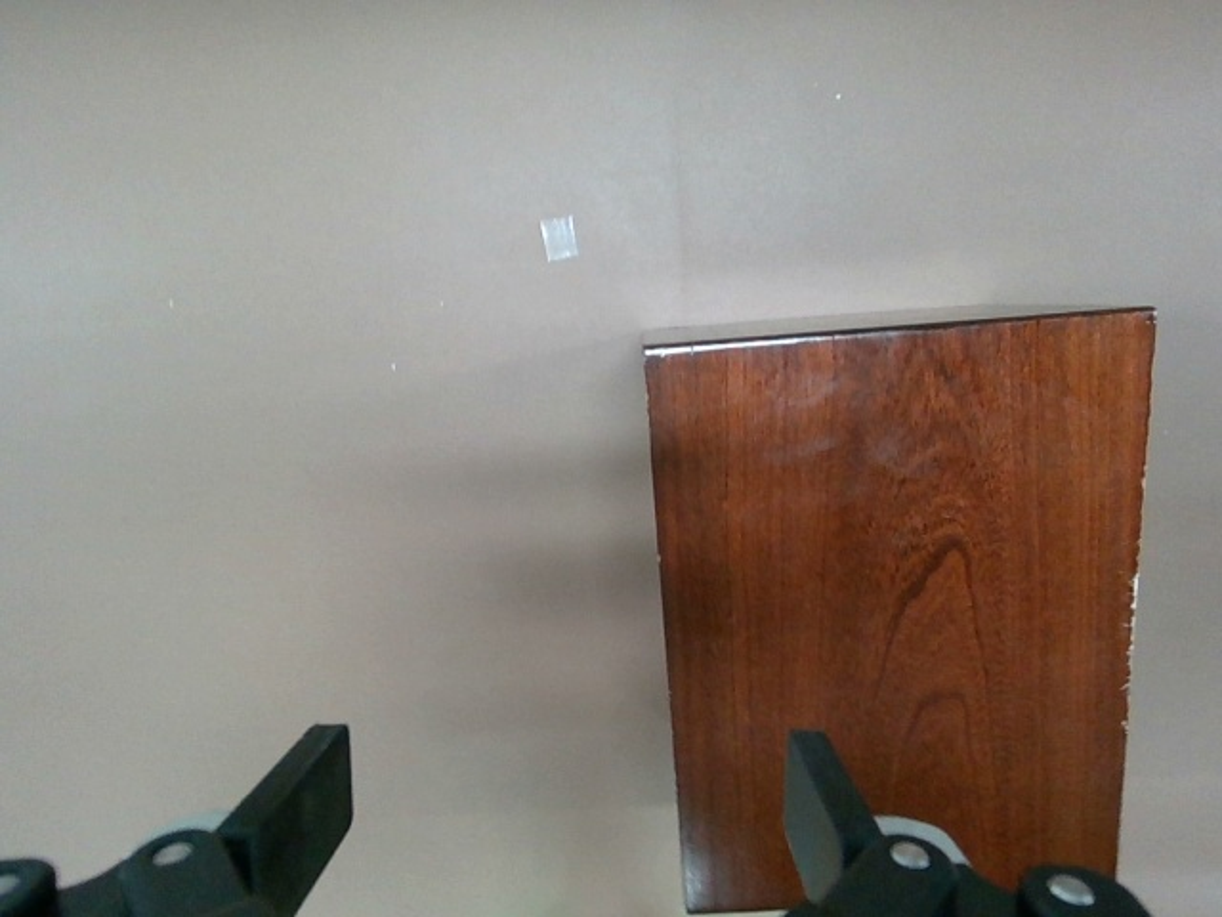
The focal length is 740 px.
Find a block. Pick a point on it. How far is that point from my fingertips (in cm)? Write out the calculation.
Where the fingertips would meet: at (570, 746), depth ≈ 16.4 cm
Block: at (898, 497), depth ≈ 38.6 cm
Ahead = object depth − fingertip depth = 38.6 − 16.4 = 22.2 cm
Right of the fingertips ≈ 15.7 cm
Down from the fingertips ≈ -4.6 cm
Total distance = √(ahead² + right² + down²) = √(22.2² + 15.7² + (-4.6)²) = 27.6 cm
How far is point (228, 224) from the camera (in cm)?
56.6
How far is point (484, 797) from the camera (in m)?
0.666
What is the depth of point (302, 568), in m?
0.625
